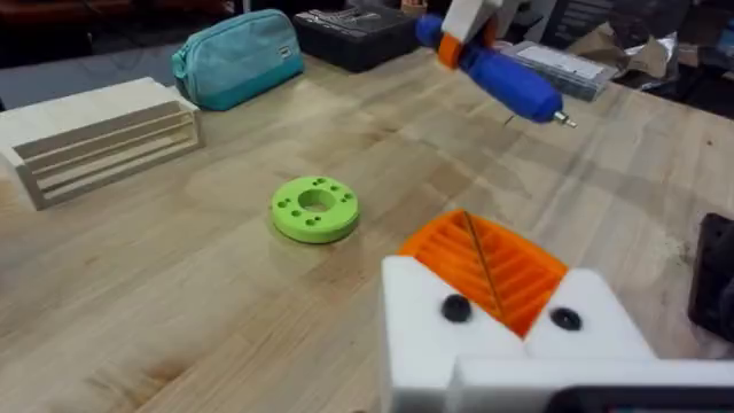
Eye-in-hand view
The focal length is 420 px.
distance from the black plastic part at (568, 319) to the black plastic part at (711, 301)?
~39.3cm.

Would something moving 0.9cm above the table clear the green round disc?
Nope.

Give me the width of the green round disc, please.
~8.5cm.

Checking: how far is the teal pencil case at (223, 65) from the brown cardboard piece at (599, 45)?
~127.4cm.

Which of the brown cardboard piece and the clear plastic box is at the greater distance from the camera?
The brown cardboard piece.

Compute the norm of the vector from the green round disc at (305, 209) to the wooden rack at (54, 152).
~25.1cm.

